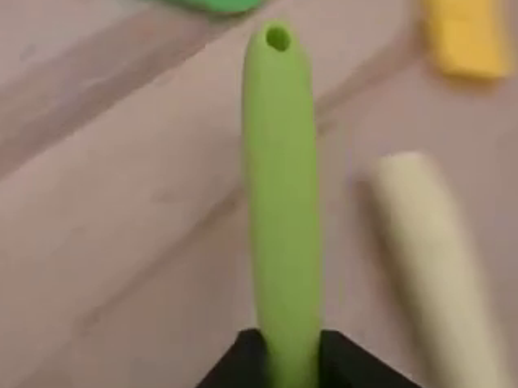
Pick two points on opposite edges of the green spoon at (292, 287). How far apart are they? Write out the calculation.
Actual span ≈ 1.3 cm
Edge pixels: (255, 289), (320, 286)
Apparent span = sqrt((320 - 255)^2 + (289 - 286)^2) = 65 px
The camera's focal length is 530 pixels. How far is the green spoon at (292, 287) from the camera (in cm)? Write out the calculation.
Distance from the camera = focal length * actual span / apparent span = 530 * 1.3 / 65 = 10.6 cm
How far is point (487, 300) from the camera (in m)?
0.158
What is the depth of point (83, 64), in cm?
16.2
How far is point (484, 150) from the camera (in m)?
0.179
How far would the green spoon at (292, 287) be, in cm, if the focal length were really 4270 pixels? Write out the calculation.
Distance from the camera = focal length * actual span / apparent span = 4270 * 1.3 / 65 = 85.4 cm
